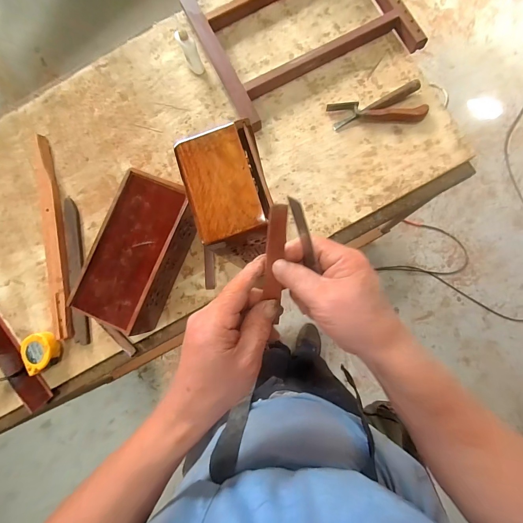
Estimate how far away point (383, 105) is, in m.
0.581
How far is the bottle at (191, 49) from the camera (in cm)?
60.3
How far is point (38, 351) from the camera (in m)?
0.570
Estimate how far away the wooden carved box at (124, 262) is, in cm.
55.4
